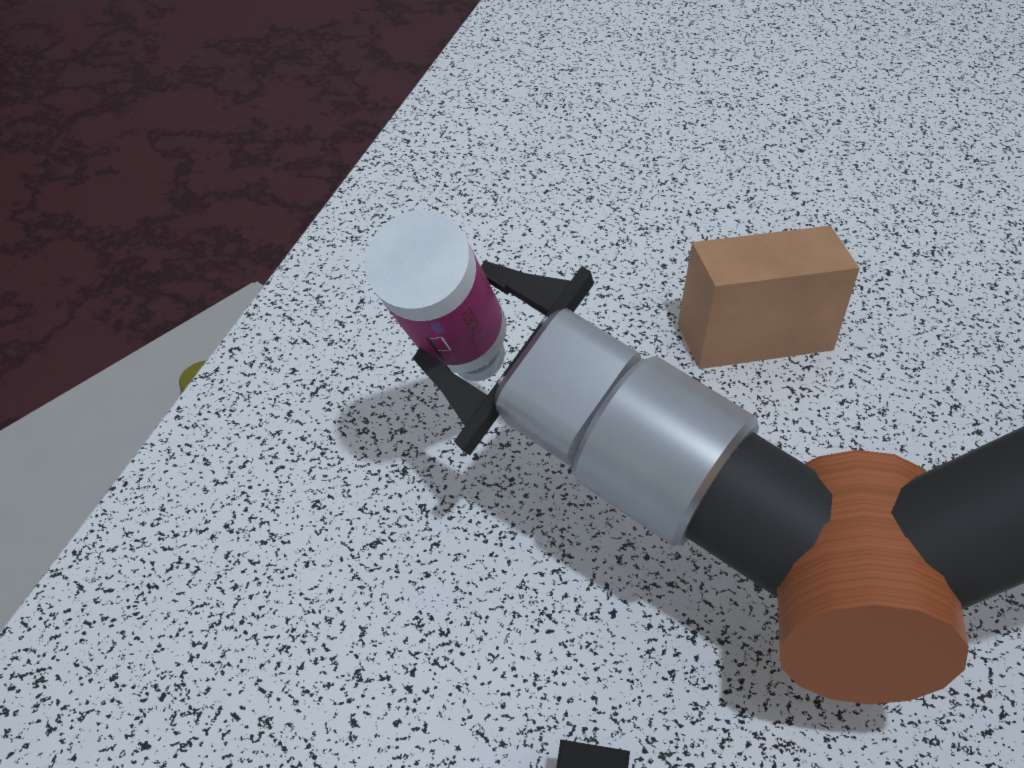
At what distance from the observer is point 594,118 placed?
0.852m

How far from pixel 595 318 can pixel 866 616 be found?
1.022 ft

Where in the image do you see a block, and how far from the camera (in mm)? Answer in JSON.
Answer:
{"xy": [766, 296], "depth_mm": 627}

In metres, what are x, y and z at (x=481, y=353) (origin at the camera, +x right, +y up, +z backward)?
(-0.015, 0.015, -0.535)

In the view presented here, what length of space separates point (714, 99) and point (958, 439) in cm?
37.2

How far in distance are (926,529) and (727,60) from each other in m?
0.588

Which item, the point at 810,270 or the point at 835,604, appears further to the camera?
the point at 810,270

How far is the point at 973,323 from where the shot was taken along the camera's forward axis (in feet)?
2.274

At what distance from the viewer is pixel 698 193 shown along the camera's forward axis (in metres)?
0.785

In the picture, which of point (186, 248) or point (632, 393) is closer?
point (632, 393)

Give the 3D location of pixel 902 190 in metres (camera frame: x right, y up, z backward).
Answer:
(0.281, 0.139, -0.794)

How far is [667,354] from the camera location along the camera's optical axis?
2.189 feet

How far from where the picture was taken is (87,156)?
8.036 ft

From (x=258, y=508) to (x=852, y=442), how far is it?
329mm

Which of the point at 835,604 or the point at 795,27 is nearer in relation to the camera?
the point at 835,604

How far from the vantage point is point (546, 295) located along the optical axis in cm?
52.0

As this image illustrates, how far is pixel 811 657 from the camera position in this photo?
0.442m

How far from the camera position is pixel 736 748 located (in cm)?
48.9
